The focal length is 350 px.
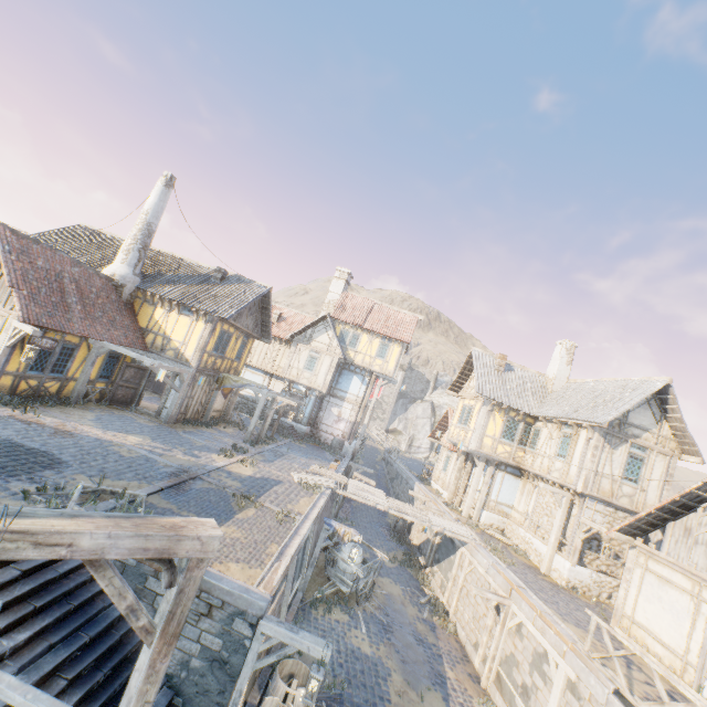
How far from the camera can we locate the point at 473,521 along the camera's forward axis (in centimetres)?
1988

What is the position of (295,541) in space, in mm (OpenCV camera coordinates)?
(-1646, 5345, 10031)

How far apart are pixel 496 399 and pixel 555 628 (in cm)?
1106

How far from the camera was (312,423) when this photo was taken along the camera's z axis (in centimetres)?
2853

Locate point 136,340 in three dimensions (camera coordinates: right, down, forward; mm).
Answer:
(-10794, -632, 17578)

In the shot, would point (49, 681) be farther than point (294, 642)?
No

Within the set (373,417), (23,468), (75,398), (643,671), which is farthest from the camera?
(373,417)

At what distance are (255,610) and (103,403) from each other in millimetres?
13824

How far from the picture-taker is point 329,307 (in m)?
31.2

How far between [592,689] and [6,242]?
22092 millimetres

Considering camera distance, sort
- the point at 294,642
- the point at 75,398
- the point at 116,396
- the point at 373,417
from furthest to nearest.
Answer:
the point at 373,417, the point at 116,396, the point at 75,398, the point at 294,642

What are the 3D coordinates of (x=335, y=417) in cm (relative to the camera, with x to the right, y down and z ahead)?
(-147, 512, 2852)

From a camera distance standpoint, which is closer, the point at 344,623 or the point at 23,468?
the point at 23,468

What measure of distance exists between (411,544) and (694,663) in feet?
46.2

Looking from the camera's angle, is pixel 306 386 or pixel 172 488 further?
pixel 306 386

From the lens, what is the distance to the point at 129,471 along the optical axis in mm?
10688

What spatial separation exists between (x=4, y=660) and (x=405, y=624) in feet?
42.9

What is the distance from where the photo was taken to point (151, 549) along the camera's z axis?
8.46ft

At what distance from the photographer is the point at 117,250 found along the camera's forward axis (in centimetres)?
2120

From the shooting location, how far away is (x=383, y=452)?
41.8 metres

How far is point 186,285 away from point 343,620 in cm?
1737

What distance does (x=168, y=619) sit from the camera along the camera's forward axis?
2.76m

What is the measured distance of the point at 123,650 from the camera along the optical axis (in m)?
6.59
